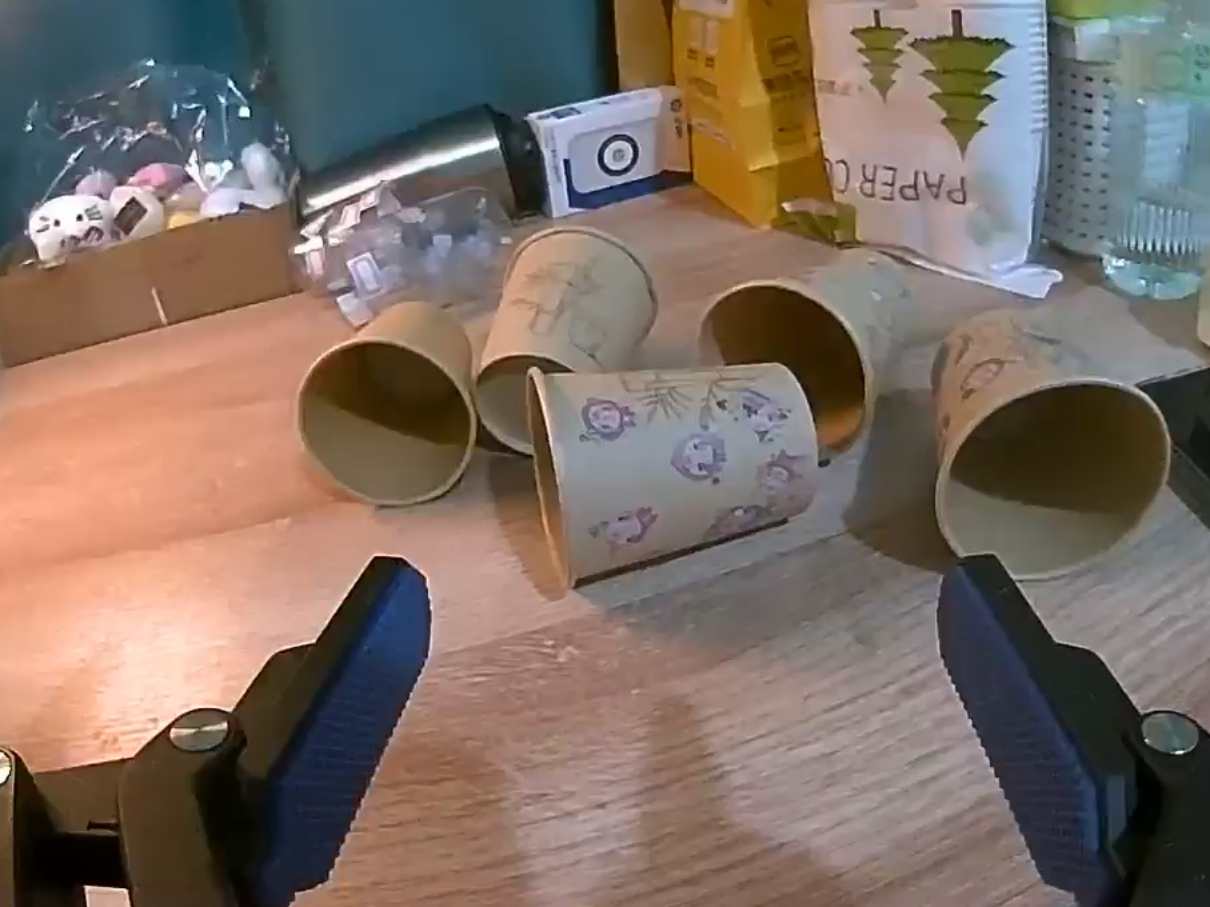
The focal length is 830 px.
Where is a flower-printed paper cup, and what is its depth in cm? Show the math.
Position in the image: (669, 460)
Opposite edges: (663, 372), (690, 548)
Size in pixels = sqrt((690 - 663)^2 + (548 - 372)^2) = 178 px
Real size: about 5.4 cm
Distance from the camera = focal length * real size / size in pixels = 830 * 5.4 / 178 = 25.2 cm
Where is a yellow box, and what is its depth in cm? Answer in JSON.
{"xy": [743, 51], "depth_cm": 48.7}
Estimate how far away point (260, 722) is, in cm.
7.3
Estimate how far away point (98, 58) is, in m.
0.469
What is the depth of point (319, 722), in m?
0.076
